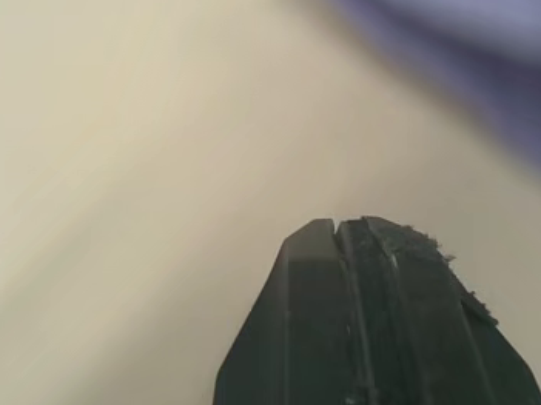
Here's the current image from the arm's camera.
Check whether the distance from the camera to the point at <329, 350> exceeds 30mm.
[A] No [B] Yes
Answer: B
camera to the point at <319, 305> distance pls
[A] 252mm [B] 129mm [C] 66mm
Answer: C
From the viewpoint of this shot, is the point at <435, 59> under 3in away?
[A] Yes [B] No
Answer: B
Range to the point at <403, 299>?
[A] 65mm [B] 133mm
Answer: A
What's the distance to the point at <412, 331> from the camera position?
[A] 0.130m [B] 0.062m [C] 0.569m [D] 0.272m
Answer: B
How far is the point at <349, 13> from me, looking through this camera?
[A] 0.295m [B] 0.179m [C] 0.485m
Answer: B
